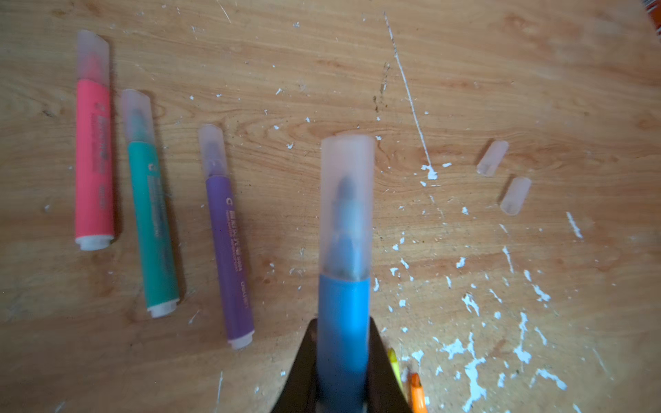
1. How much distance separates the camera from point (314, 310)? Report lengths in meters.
Approx. 0.158 m
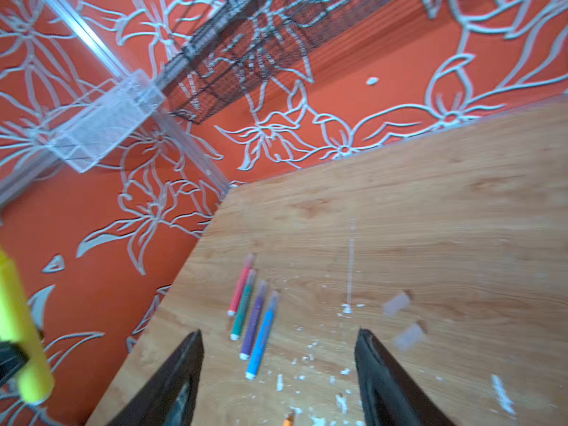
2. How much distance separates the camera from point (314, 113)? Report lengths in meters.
Approx. 0.596 m
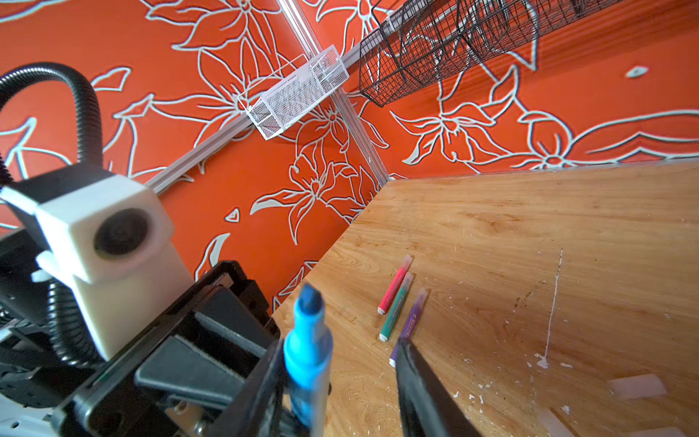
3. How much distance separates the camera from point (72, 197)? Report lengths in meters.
Approx. 0.093 m
